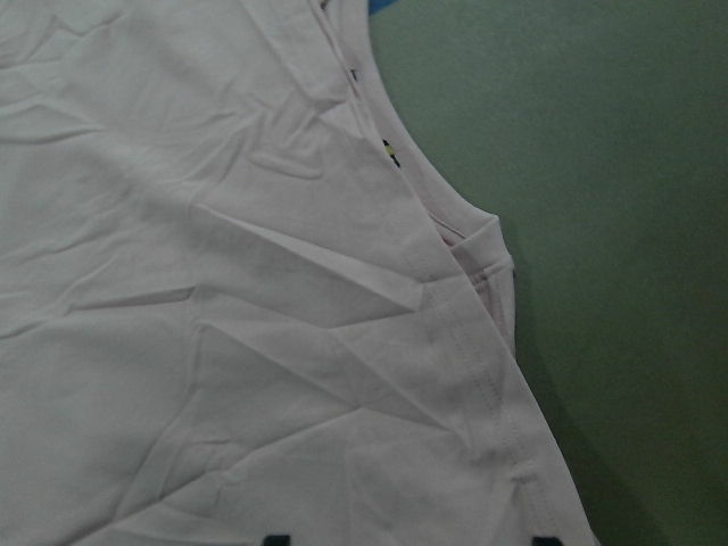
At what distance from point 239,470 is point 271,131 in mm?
174

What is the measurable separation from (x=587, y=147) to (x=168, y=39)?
24.3 centimetres

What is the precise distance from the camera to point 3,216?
318 millimetres

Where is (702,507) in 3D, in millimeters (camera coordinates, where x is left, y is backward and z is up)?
(-130, -202, -92)

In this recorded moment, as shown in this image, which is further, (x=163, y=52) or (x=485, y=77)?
(x=163, y=52)

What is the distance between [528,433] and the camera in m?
0.22

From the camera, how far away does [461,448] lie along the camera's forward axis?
0.748 feet

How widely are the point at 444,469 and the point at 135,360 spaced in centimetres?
16.8

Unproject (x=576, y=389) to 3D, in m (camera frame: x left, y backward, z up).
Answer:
(-0.089, -0.222, -0.050)

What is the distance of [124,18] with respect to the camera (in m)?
0.32

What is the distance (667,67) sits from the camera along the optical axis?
0.24 m

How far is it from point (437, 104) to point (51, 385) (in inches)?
10.04

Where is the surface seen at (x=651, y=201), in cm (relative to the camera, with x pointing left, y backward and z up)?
(-12.4, -22.8, 3.0)

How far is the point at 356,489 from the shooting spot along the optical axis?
0.778 ft

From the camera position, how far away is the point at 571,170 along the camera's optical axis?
240mm

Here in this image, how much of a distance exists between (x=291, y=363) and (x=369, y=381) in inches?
1.57

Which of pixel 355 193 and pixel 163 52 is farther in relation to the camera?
pixel 163 52

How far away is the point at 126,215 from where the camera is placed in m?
0.29

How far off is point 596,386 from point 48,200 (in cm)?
31.2

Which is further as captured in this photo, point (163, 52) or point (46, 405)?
point (163, 52)

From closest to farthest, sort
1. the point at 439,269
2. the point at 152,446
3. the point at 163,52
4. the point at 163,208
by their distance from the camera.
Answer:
the point at 439,269, the point at 152,446, the point at 163,208, the point at 163,52

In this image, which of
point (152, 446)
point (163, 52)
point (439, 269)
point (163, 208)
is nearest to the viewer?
point (439, 269)

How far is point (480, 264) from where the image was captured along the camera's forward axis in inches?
9.45
